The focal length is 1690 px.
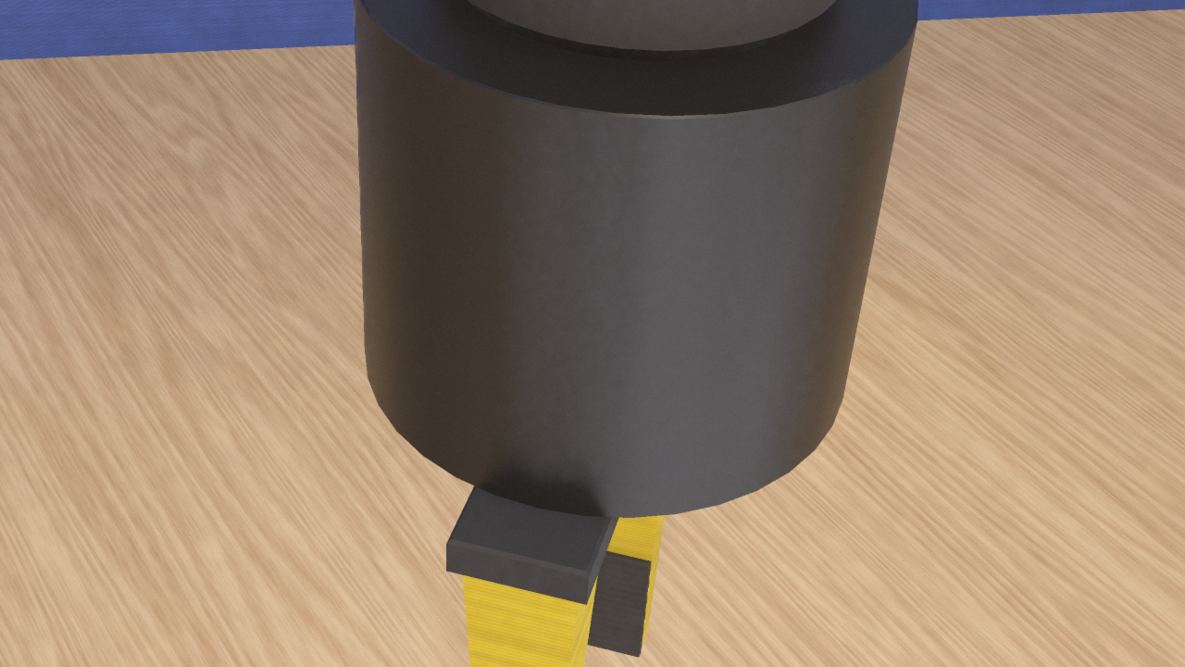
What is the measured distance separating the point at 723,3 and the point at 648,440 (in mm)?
56

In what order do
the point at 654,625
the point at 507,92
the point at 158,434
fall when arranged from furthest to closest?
1. the point at 158,434
2. the point at 654,625
3. the point at 507,92

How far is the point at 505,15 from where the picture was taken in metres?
0.190

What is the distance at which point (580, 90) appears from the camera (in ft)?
0.606

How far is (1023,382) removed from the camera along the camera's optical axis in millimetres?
1972

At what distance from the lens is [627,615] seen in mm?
318

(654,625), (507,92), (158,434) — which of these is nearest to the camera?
(507,92)

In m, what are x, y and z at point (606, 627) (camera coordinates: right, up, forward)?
(0.003, -0.056, 0.322)

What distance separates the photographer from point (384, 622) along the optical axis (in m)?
1.623

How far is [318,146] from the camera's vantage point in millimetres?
2308

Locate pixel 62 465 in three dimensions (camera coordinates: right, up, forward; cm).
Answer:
(-55.8, -13.9, 177.4)

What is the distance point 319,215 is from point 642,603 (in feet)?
6.250

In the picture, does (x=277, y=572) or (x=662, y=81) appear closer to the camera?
(x=662, y=81)

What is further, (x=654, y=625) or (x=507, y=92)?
(x=654, y=625)

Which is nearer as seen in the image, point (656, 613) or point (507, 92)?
point (507, 92)

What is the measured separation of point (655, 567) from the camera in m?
0.319

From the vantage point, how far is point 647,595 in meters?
0.316

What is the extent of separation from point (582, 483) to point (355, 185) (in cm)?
205.5

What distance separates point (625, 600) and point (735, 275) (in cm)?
13.2

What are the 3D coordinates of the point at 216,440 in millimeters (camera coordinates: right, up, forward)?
(-406, -115, 1818)

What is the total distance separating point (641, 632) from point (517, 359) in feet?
0.419

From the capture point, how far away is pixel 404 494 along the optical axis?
1766 millimetres

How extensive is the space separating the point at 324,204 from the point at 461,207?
203.3 cm
